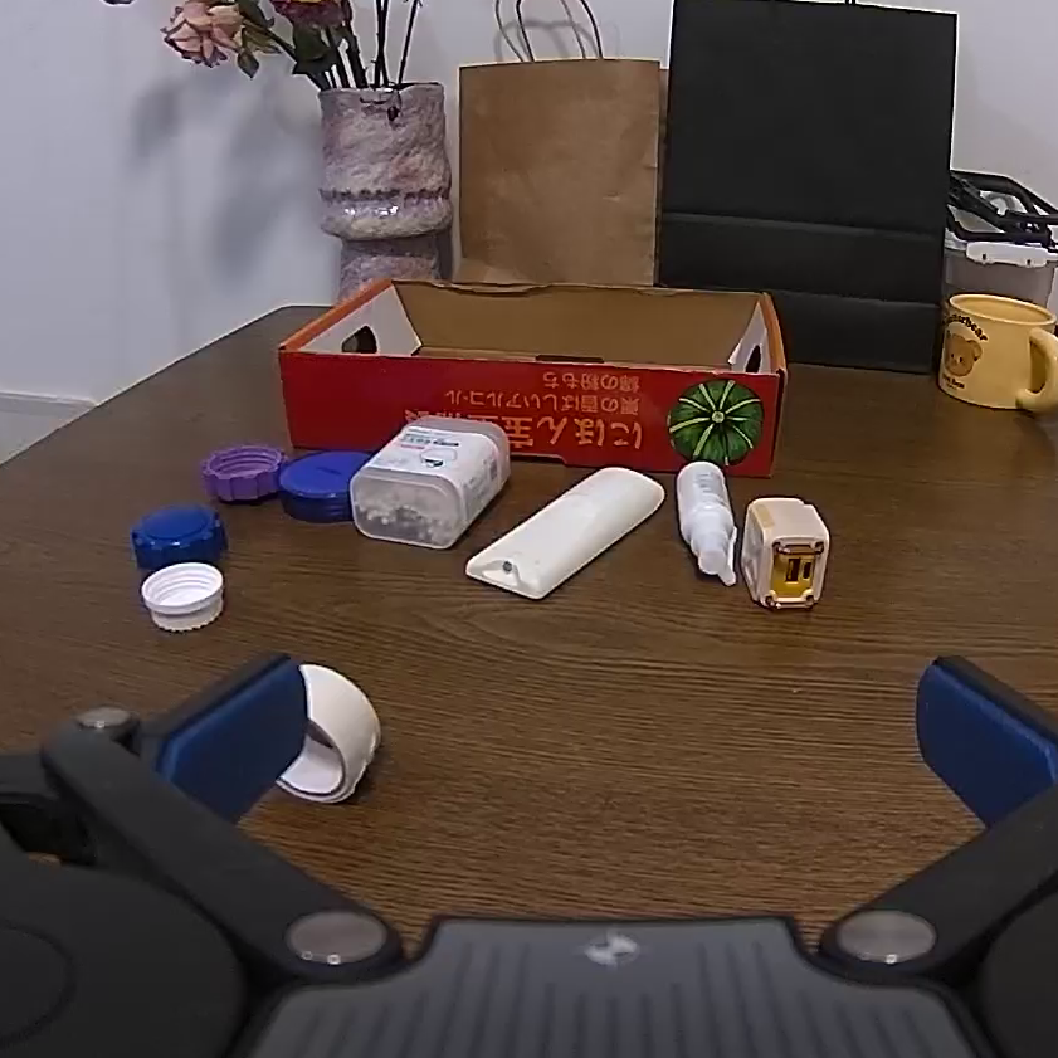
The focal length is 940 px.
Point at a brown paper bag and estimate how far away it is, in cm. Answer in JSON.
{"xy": [560, 144], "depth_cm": 86.7}
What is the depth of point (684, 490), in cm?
52.2
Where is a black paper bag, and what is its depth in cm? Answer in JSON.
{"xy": [804, 160], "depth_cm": 78.8}
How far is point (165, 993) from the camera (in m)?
0.05
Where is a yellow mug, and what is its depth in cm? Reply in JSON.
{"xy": [1000, 347], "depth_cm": 72.5}
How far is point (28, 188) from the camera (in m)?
1.06
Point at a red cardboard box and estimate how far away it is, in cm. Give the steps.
Position in the image: (588, 376)
Opposite edges: (279, 365), (783, 384)
Size in the image = √((783 - 279)² + (384 - 365)²) = 504 px
Real size ≈ 32.9 cm
Distance from the camera = focal length × real size / size in the image = 940 × 32.9 / 504 = 61.4 cm
